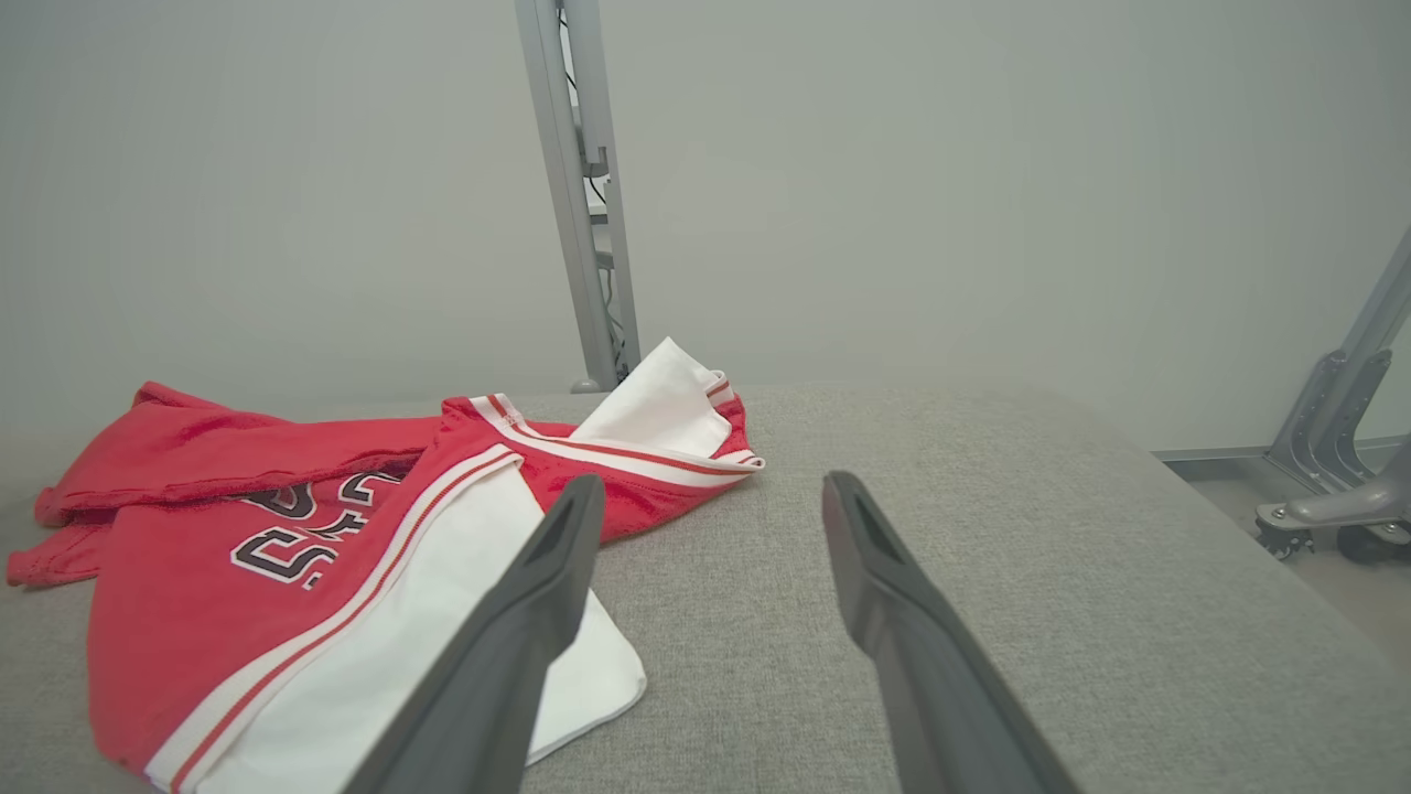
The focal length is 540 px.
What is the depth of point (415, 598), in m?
0.19
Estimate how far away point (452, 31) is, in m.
0.49
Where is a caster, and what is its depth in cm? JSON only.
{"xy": [1285, 542], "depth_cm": 65.5}
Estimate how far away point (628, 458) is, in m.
0.24
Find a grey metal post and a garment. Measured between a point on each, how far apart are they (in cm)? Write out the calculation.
Grey metal post: pixel (579, 200), depth ≈ 58.5 cm
Garment: pixel (277, 551), depth ≈ 22.8 cm
Difference in the image plane ≈ 30.9 cm
Depth difference = 58.5 − 22.8 = 35.7 cm
Distance = √(difference in the image plane² + depth difference²) = √(30.9² + 35.7²) = 47.2 cm
